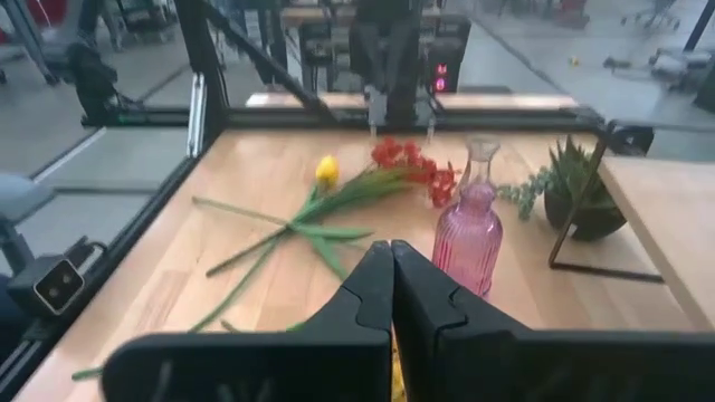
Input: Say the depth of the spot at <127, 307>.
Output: 37.7 cm
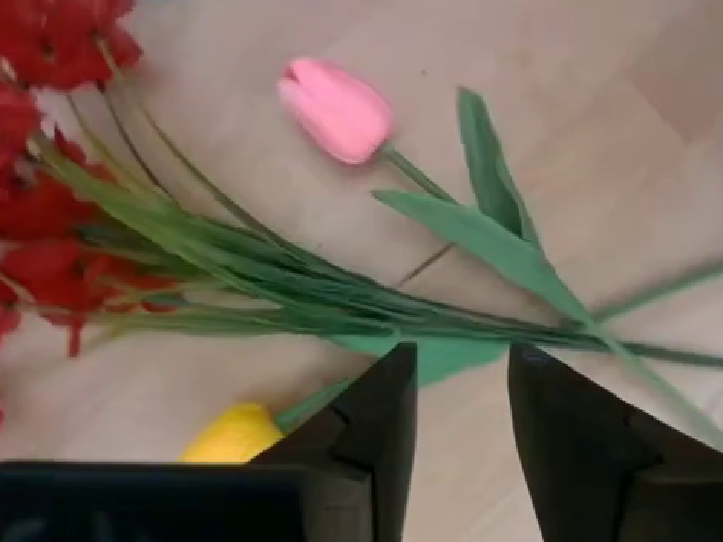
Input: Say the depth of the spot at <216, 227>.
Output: 20.0 cm
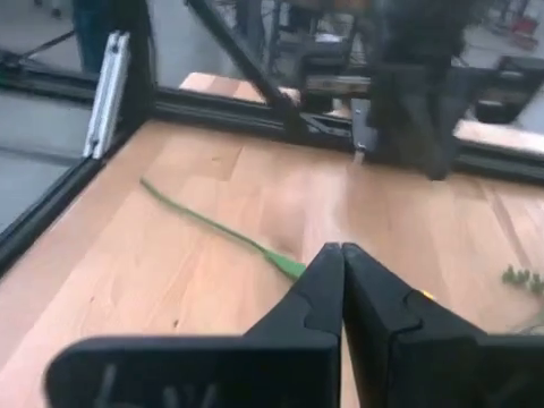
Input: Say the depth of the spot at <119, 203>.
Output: 38.8 cm
